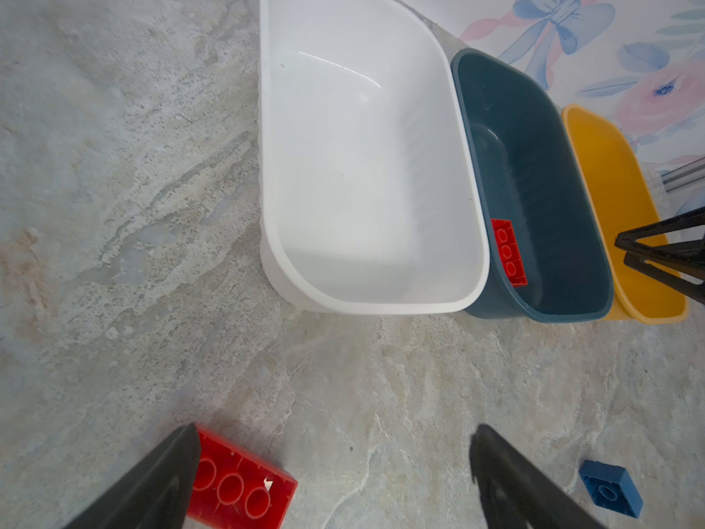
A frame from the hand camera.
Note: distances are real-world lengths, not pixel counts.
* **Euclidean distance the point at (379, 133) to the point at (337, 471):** 0.267 meters
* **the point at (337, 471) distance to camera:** 0.193 meters
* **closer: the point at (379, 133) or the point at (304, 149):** the point at (304, 149)
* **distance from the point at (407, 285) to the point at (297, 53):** 0.217 meters
